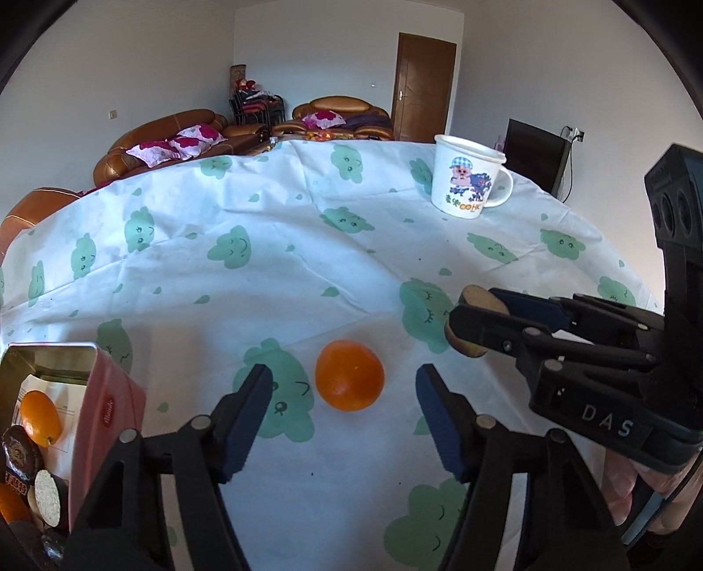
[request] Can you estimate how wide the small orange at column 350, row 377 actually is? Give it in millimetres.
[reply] 35
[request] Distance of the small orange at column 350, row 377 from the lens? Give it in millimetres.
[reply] 121
